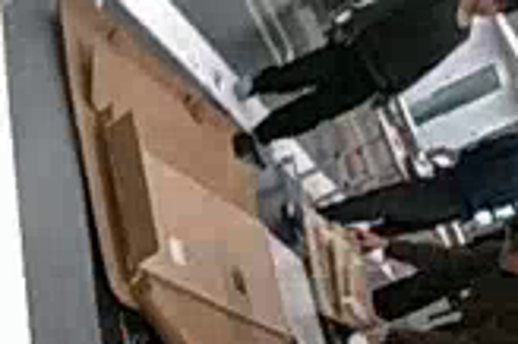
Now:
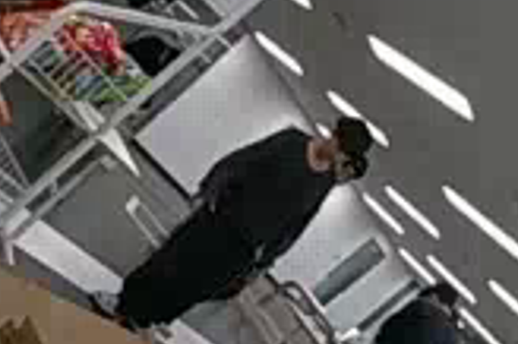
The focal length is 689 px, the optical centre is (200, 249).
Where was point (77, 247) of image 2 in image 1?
[173, 6]
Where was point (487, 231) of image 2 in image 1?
out of view
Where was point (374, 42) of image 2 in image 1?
out of view
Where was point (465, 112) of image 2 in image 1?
out of view
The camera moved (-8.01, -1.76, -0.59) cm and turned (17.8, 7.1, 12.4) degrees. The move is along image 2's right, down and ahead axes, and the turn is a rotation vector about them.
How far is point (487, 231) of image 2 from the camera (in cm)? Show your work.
Same point in image 1: out of view, so can't triangulate
Depth ≈ 654.7 cm
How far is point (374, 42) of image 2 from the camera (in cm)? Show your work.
Same point in image 1: out of view, so can't triangulate
Depth ≈ 570.5 cm
